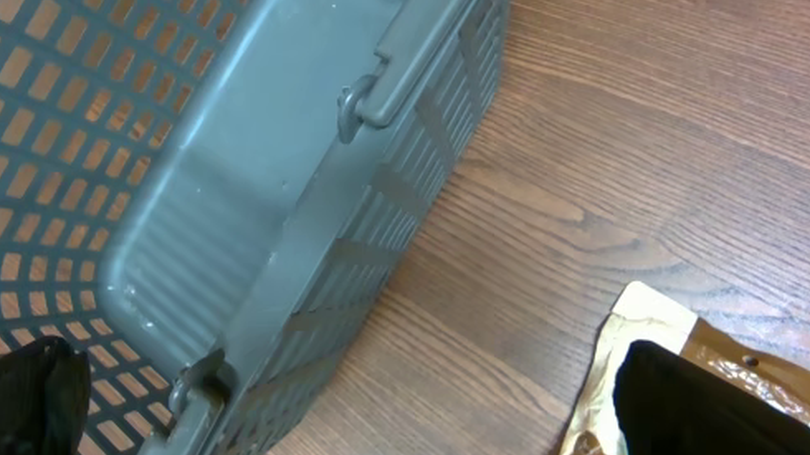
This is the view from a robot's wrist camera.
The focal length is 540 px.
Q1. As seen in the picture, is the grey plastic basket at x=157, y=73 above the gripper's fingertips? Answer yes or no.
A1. Yes.

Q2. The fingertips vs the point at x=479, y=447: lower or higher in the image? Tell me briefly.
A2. In the image, the fingertips appear higher than the point at x=479, y=447.

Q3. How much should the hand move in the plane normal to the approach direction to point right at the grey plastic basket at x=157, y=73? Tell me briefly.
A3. It's 14.5 centimetres to the left and 4.2 centimetres down.

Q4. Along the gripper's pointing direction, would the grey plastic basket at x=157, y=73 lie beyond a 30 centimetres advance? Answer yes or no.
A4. Yes

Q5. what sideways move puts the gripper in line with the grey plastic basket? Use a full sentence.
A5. Taken left-right from the claw, the grey plastic basket is located 14.5 centimetres to the left.

